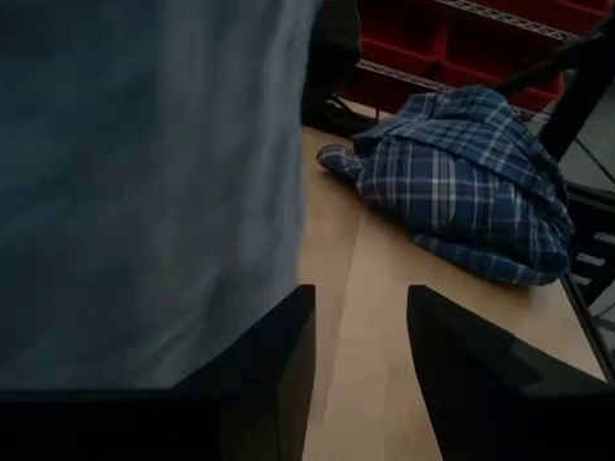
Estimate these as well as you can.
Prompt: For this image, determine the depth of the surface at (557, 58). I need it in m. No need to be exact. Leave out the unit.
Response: 0.55

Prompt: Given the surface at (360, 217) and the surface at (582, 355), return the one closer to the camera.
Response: surface at (582, 355)

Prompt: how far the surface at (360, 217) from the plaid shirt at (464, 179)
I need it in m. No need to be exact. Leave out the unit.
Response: 0.12

